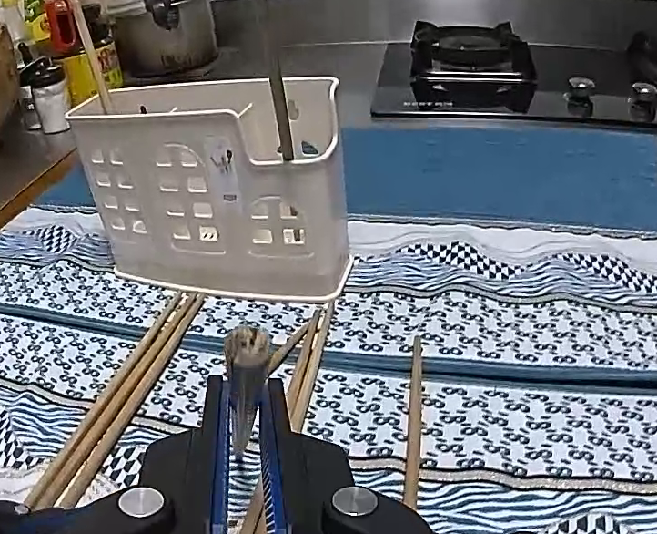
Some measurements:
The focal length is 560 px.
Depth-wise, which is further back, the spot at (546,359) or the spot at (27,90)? the spot at (27,90)
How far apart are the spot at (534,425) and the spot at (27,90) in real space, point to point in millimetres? approx. 929 millimeters
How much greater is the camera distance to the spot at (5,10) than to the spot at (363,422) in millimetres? approx. 507 millimeters
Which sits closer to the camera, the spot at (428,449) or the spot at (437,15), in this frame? the spot at (428,449)
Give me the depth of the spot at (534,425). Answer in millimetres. approx. 297 millimeters
